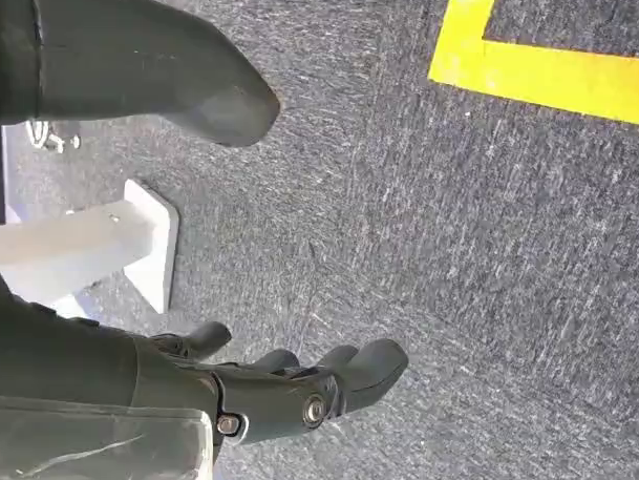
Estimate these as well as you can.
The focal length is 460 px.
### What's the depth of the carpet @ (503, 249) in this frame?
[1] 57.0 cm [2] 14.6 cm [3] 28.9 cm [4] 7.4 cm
[1] 57.0 cm

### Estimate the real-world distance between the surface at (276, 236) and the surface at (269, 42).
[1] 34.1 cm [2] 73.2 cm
[1] 34.1 cm

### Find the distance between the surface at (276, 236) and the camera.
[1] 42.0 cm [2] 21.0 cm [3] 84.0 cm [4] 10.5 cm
[3] 84.0 cm

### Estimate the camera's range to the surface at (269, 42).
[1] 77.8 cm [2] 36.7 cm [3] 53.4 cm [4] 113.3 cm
[1] 77.8 cm

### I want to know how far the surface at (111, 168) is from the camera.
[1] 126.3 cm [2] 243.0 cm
[1] 126.3 cm

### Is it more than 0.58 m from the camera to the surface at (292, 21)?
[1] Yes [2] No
[1] Yes

